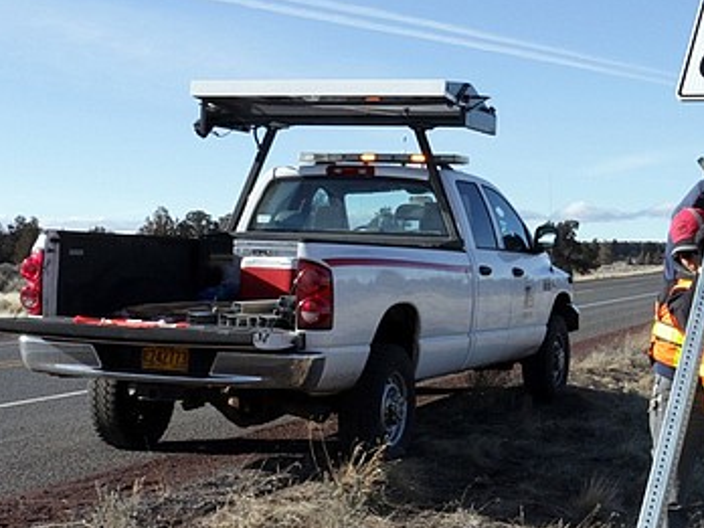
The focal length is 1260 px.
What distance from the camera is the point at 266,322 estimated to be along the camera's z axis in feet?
24.4

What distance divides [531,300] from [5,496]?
4.50 meters

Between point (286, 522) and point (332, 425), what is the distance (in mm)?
3716

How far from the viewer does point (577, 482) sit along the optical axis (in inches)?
321

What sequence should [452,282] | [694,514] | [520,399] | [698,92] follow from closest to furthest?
[698,92], [694,514], [452,282], [520,399]

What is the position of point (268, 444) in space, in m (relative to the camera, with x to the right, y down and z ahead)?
(-0.62, 1.37, 9.72)

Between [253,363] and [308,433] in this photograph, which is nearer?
[253,363]

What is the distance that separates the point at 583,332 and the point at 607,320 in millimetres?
3808

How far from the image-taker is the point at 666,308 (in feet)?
17.2

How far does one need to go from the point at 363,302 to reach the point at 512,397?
4.14 meters

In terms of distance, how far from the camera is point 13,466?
29.8 feet

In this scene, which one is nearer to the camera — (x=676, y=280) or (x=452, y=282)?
(x=676, y=280)

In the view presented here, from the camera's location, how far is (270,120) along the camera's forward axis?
9.66 metres

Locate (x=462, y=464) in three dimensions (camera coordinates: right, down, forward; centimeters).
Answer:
(74, 135, 847)

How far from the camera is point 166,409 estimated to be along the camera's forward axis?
32.5 feet

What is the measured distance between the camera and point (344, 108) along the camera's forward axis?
9.24 m

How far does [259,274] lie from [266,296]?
6.4 inches

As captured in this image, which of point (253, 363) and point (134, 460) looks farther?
point (134, 460)

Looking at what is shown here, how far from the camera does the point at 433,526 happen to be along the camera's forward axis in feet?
22.0

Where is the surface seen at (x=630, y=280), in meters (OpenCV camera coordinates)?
(12.08, 0.71, 53.86)

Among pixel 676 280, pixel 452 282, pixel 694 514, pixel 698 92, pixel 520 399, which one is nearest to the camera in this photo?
pixel 698 92

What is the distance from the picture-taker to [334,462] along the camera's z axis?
325 inches

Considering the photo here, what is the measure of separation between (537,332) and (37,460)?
413 centimetres
